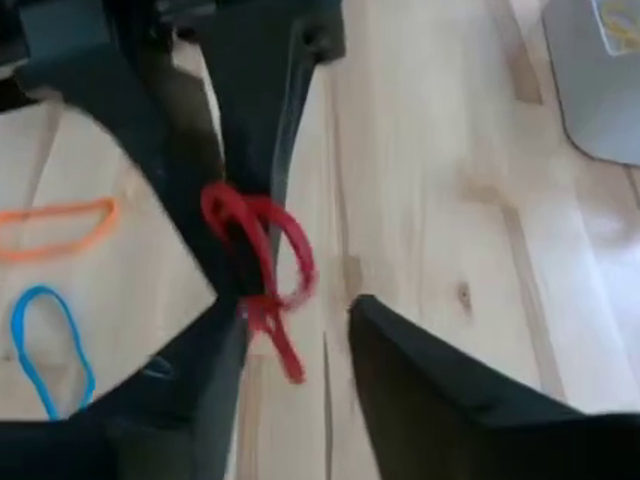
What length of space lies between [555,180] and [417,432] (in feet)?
1.072

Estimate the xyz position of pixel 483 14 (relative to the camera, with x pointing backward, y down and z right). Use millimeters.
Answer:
(-442, -197, 141)

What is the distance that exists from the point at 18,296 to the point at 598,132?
38.4cm

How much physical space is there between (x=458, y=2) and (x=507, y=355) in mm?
318

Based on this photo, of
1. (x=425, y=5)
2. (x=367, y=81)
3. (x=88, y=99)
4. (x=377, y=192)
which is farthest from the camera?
(x=425, y=5)

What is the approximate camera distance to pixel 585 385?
285 mm

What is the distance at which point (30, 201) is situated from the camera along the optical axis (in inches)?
10.59

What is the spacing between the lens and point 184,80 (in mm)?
132

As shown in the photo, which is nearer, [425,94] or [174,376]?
[174,376]

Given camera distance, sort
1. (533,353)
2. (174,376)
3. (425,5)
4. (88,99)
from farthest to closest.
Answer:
(425,5) → (533,353) → (88,99) → (174,376)

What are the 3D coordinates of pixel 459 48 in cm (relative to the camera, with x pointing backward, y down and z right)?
(-41.3, -15.7, 11.2)

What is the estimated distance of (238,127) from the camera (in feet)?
0.369

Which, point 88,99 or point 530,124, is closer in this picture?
point 88,99

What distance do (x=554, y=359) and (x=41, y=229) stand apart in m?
0.300

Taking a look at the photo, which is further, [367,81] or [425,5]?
[425,5]

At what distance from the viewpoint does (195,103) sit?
0.132 m

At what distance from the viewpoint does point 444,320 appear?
28.7 centimetres

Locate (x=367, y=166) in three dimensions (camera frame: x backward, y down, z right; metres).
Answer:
(-0.332, -0.049, 0.030)

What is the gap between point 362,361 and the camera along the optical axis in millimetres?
96

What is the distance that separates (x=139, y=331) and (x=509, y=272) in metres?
0.220

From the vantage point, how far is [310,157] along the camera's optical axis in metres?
0.326

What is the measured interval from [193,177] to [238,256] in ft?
0.077

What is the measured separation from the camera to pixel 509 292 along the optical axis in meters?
0.305
